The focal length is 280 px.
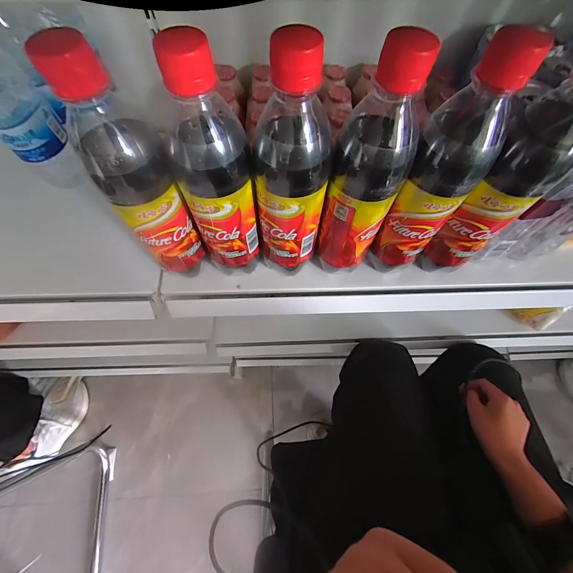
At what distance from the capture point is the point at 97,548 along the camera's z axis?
79.6 cm

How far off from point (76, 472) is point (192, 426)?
1.241ft

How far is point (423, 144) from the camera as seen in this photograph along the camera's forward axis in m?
0.208

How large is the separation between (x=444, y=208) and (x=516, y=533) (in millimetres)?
433

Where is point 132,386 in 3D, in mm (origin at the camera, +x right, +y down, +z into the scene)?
(-531, 345, 956)

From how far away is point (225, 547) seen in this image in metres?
0.864

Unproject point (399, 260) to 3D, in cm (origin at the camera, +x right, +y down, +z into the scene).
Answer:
(12.6, -3.0, 31.1)

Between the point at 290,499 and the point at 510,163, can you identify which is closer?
the point at 510,163

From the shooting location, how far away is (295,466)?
0.512 metres

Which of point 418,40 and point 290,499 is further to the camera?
point 290,499

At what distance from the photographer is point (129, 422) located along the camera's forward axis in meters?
0.936

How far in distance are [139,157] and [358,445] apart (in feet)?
1.739

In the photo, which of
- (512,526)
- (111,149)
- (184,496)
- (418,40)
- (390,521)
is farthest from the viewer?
(184,496)

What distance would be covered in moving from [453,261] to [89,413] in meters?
1.157

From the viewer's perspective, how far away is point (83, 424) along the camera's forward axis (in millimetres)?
926

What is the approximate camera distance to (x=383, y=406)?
48.4cm

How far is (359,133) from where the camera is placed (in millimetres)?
197

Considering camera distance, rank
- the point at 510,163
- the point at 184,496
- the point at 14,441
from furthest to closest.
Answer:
the point at 184,496 → the point at 14,441 → the point at 510,163

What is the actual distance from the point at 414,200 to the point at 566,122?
10.4 centimetres

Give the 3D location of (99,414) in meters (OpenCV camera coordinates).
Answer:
(-0.633, 0.432, 0.937)

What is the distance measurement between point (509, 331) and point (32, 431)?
1.298 metres

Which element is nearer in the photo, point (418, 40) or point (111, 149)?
point (418, 40)

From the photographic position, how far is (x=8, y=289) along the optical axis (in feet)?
1.692
